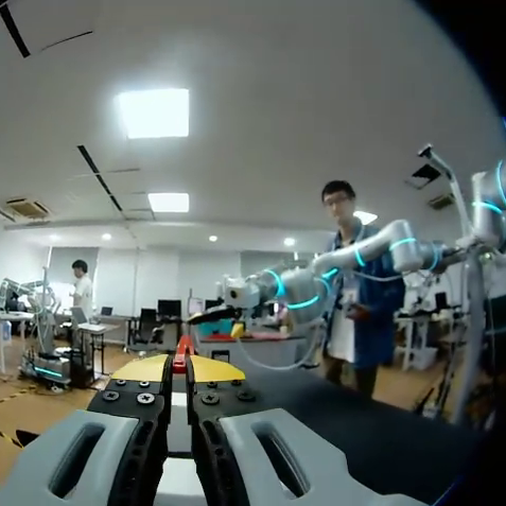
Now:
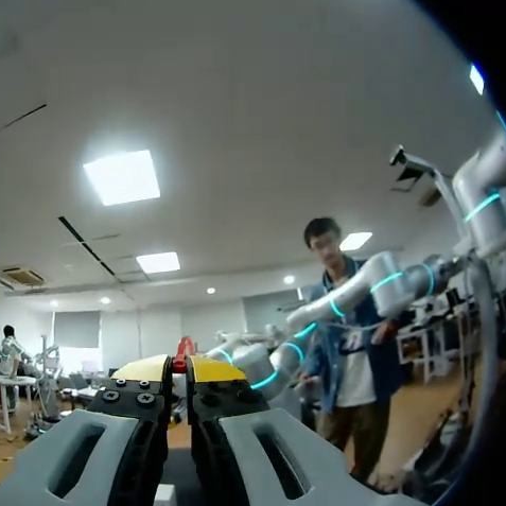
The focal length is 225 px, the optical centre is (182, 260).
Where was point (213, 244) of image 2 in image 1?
[226, 192]
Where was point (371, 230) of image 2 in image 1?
[377, 214]
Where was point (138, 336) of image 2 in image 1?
[134, 277]
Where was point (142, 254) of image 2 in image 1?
[155, 191]
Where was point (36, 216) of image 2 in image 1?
[54, 144]
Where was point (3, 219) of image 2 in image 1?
[17, 146]
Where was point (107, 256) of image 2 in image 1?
[119, 190]
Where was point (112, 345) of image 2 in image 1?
[107, 284]
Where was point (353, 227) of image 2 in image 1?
[362, 205]
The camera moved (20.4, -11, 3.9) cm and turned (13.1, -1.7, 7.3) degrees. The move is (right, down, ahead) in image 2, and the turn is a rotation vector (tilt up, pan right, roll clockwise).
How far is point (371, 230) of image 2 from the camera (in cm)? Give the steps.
In image 1: (377, 214)
Lens distortion: too large to triangulate
Estimated depth ~ 315.2 cm
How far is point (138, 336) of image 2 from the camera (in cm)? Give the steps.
In image 1: (134, 277)
Lens distortion: too large to triangulate
Estimated depth ~ 531.9 cm
